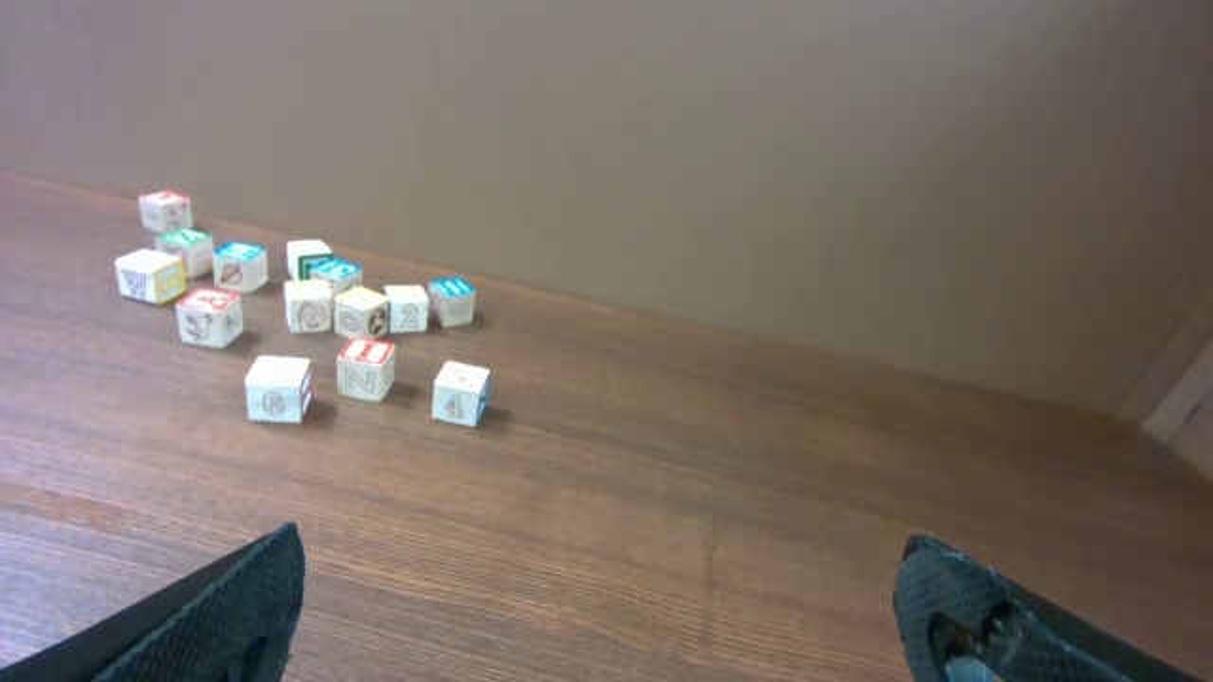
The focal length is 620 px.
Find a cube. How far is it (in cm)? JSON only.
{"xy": [275, 379], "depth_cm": 36.3}
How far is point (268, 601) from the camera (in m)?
0.09
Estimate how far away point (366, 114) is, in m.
0.57
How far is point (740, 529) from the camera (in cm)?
37.2
